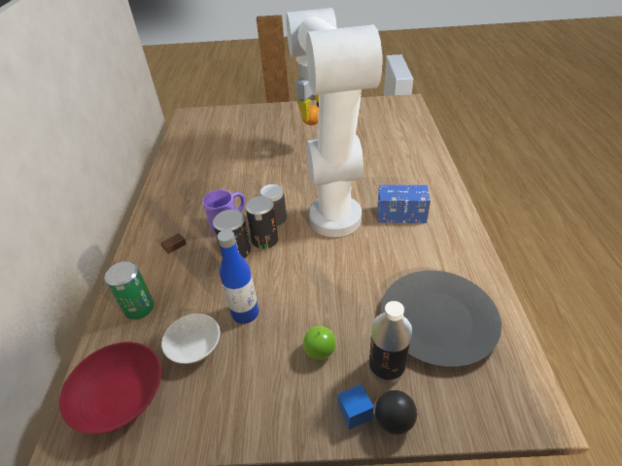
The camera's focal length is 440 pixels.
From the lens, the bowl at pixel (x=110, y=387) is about 0.829 meters away.
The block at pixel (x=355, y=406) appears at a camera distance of 0.737 meters.
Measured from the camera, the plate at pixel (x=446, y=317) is 0.907 meters away.
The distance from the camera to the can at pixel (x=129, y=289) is 0.883 meters.
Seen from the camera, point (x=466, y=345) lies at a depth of 0.855 meters.
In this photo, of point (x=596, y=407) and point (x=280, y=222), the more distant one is point (x=596, y=407).
